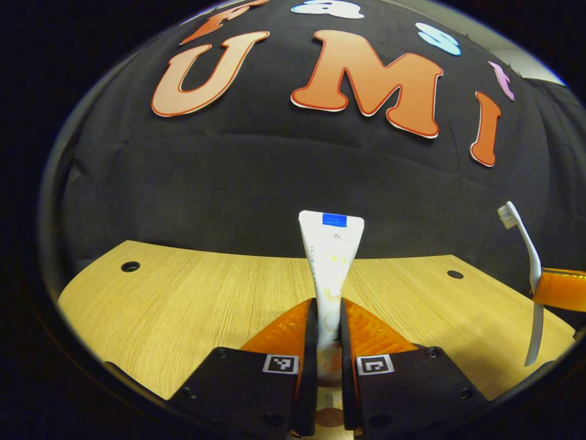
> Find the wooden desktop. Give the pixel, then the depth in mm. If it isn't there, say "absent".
<195, 306>, 280 millimeters
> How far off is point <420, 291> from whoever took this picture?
345 millimeters
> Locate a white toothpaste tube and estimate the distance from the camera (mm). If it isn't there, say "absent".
<331, 256>, 131 millimeters
